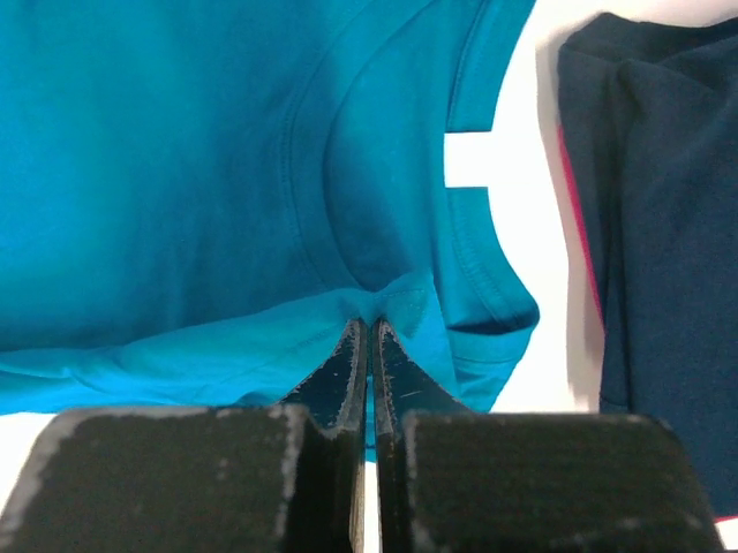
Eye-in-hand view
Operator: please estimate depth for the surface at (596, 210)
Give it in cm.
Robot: about 19.9 cm
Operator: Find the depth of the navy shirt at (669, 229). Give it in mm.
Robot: about 179 mm
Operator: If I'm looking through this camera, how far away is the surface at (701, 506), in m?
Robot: about 0.030 m
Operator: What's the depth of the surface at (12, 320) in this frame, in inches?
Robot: about 10.4 in
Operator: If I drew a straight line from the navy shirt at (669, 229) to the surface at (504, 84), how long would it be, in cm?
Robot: about 9.6 cm
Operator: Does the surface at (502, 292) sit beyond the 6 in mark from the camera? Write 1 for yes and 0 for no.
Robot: 1
